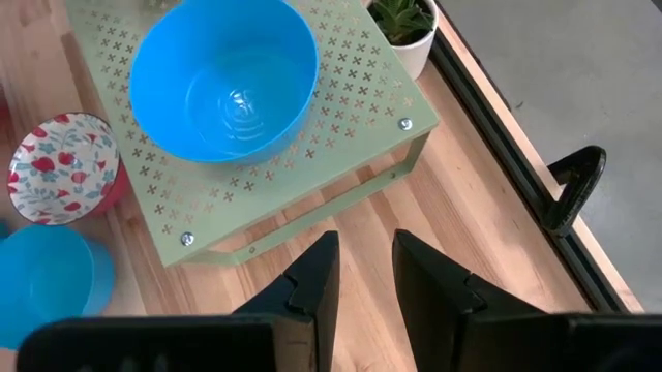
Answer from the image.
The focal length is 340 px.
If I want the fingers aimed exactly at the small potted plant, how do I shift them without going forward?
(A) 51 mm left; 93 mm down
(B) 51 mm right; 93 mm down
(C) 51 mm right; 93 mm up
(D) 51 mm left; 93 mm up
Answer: C
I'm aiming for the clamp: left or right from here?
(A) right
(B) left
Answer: A
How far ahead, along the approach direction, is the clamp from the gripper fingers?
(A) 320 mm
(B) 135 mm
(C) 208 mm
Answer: C
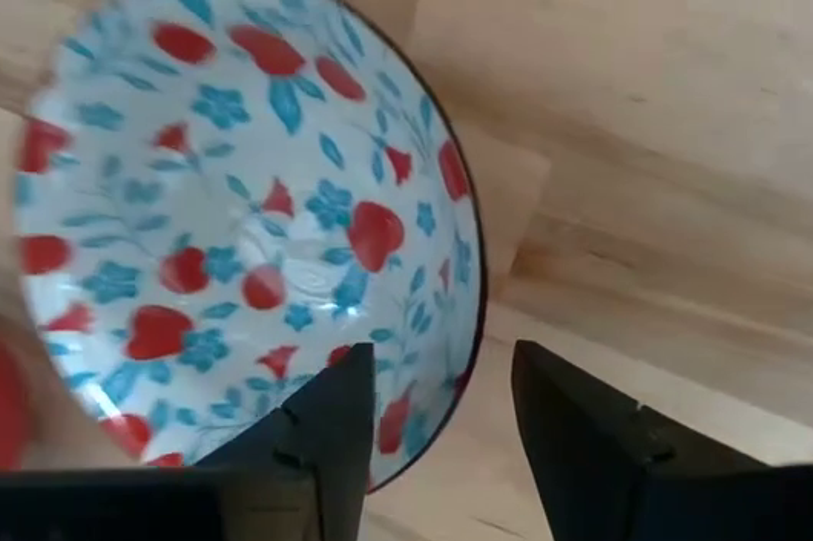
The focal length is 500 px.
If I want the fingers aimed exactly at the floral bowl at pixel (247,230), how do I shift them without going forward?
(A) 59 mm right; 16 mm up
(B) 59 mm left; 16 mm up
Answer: B
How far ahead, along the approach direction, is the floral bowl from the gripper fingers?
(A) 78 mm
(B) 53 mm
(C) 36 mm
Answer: B
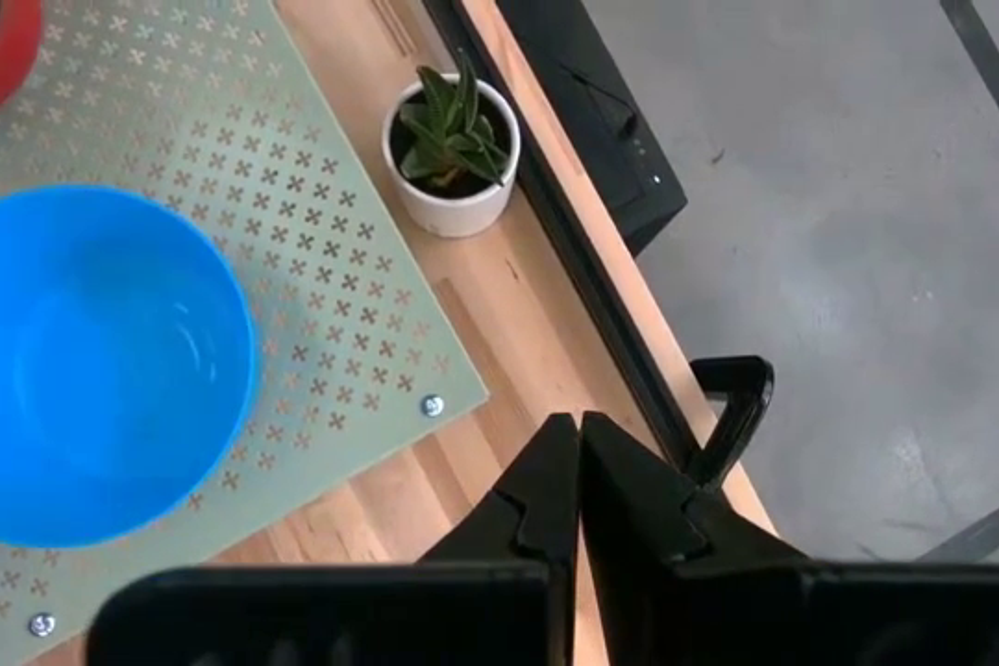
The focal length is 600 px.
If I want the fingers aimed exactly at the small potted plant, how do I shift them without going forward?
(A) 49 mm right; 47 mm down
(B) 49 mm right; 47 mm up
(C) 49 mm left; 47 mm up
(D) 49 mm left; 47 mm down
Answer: C
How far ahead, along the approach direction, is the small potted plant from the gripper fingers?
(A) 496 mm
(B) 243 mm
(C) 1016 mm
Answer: B
